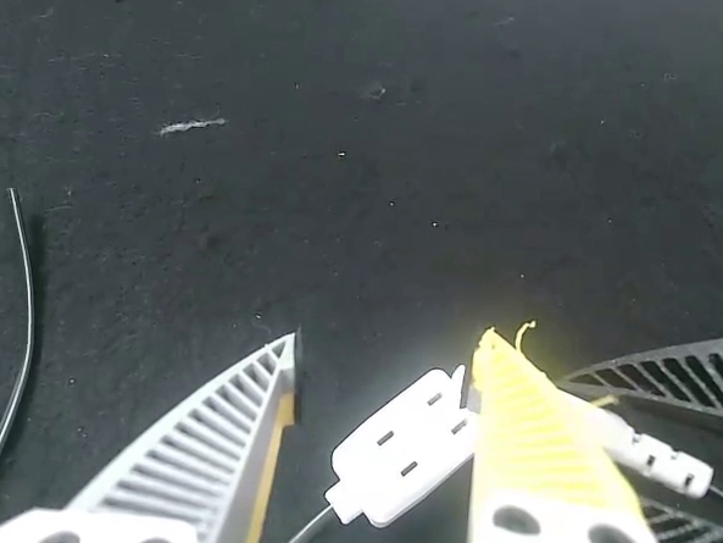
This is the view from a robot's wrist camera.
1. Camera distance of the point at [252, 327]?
The point at [252, 327] appears at a camera distance of 8.9in.
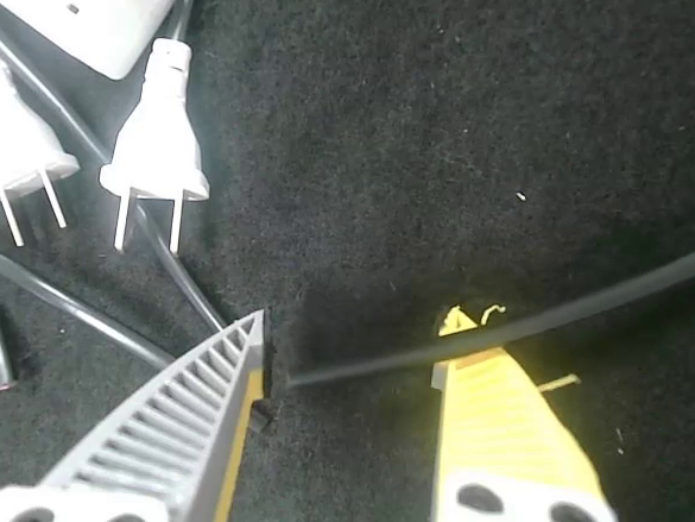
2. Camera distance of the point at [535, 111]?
The point at [535, 111] appears at a camera distance of 4.9in.
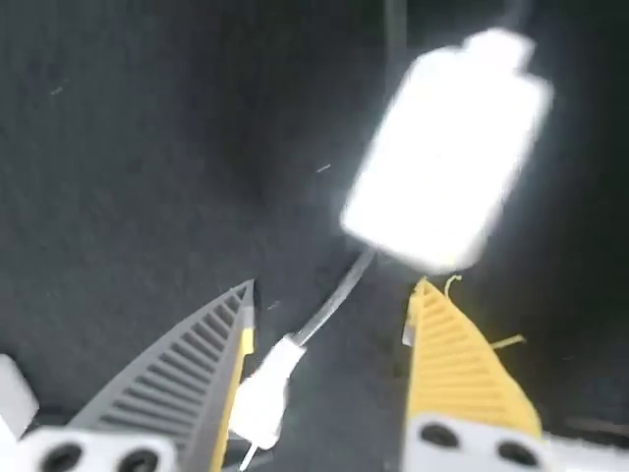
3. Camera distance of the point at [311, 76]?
The point at [311, 76] appears at a camera distance of 5.0in.
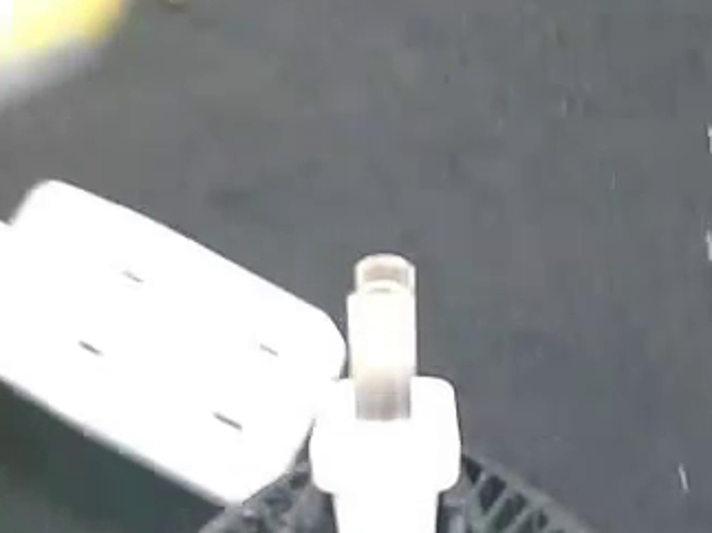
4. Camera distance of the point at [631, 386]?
The point at [631, 386] appears at a camera distance of 7.1in.
